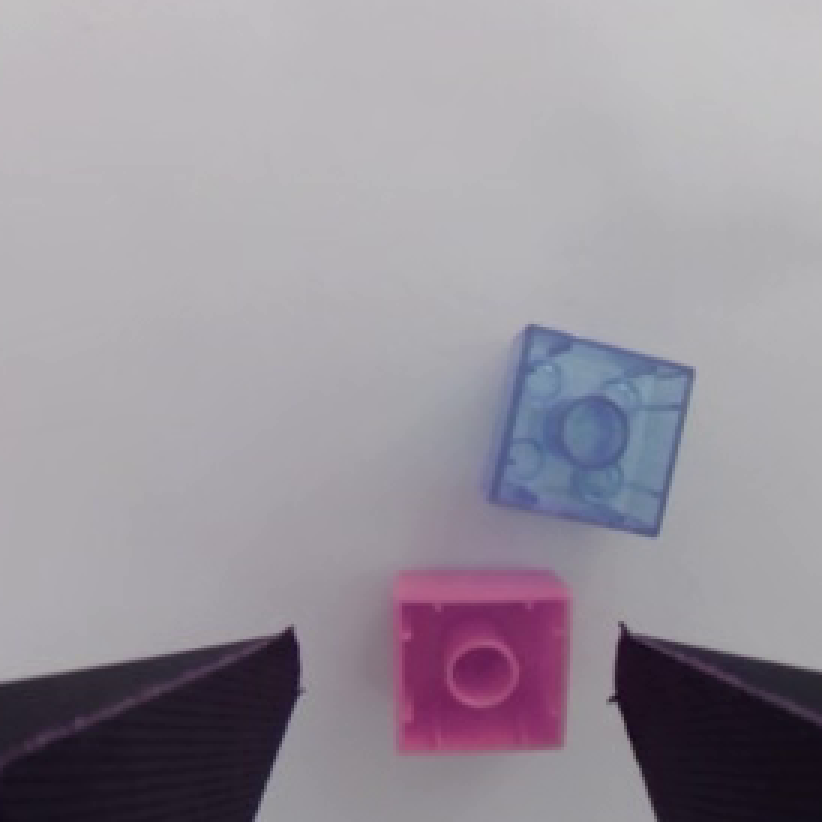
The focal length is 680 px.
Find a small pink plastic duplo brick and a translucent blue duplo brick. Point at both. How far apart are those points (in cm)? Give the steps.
Small pink plastic duplo brick: pixel (484, 658), depth ≈ 11.0 cm
Translucent blue duplo brick: pixel (592, 433), depth ≈ 11.6 cm
Gap across the image ≈ 4.2 cm
Depth gap = 11.6 - 11.0 = 0.6 cm
Straight-line distance = √(gap across the image² + depth gap²) = √(4.2² + 0.6²) = 4.2 cm
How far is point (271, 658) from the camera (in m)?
0.095
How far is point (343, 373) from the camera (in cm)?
13.4
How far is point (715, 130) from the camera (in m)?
0.134
